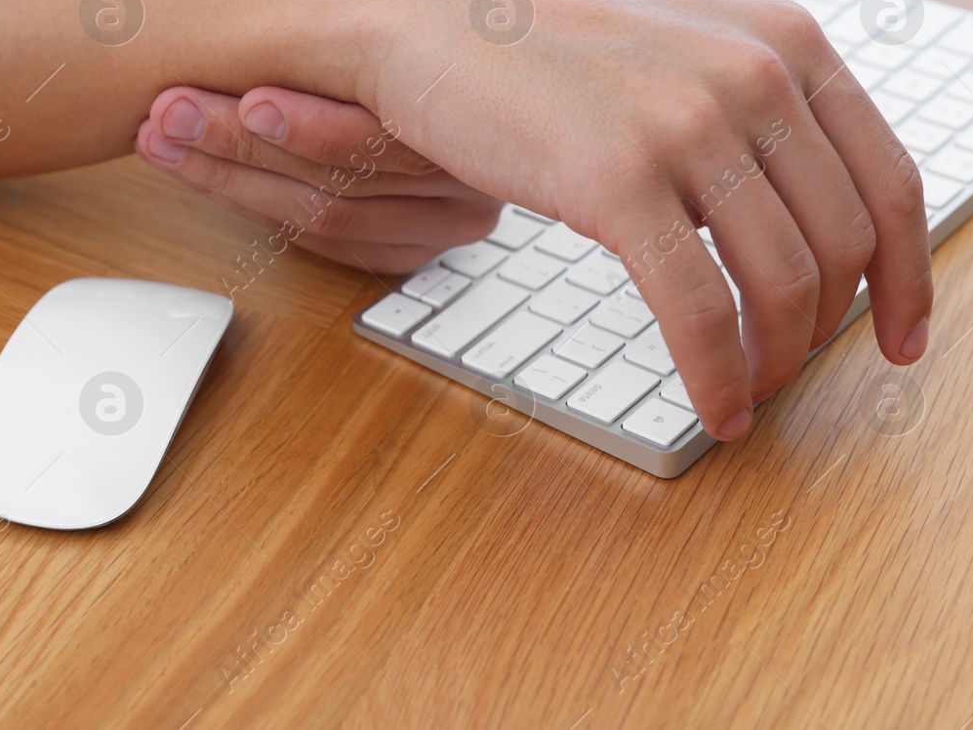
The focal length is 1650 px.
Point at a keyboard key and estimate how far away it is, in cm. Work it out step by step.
Location: (510, 344)
Opposite edges: (466, 367), (556, 323)
Size in the image = √((556 − 466)² + (367 − 323)²) = 100 px
Actual size ≈ 3.2 cm
Depth = focal length × actual size ÷ size in the image = 1650 × 3.2 ÷ 100 = 52.8 cm
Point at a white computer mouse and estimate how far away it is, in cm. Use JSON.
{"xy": [89, 401], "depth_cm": 49.9}
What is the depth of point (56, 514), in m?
0.475
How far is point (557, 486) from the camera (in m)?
0.491
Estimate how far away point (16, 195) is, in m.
0.625
